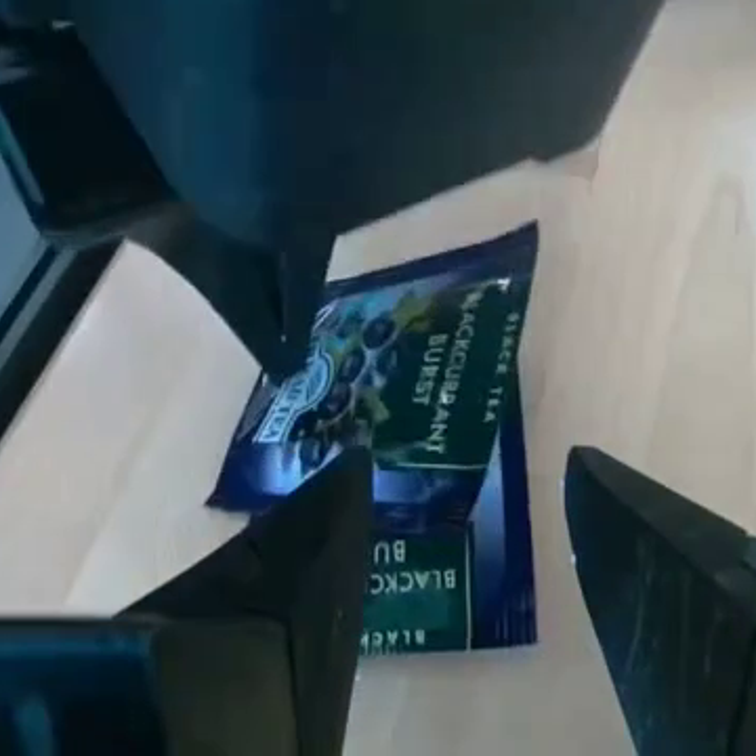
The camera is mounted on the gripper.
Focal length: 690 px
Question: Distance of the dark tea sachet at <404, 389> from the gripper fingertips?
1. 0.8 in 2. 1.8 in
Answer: 2.

